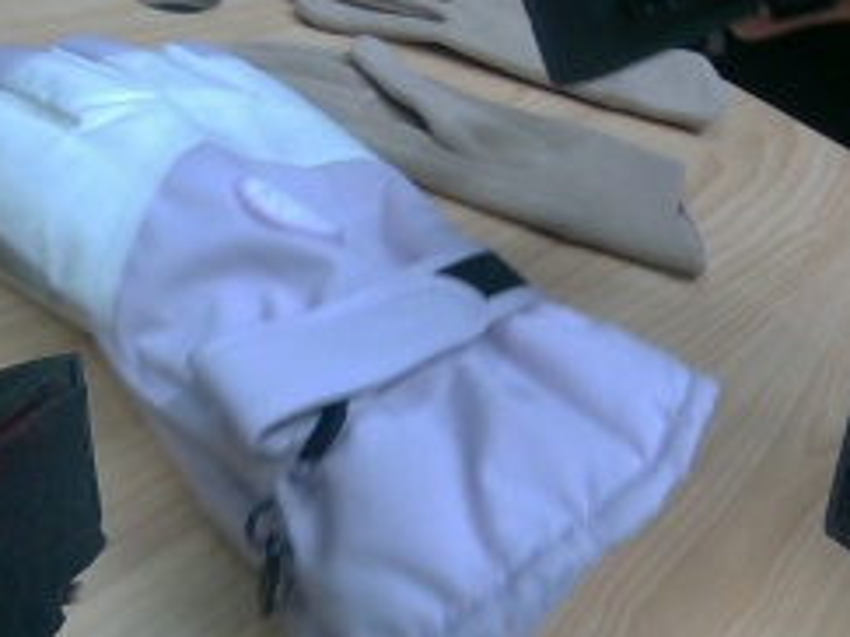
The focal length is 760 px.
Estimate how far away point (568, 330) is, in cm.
18.7
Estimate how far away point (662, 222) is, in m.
0.346
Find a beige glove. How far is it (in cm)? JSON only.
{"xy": [547, 173], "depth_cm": 35.2}
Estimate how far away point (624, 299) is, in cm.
31.2
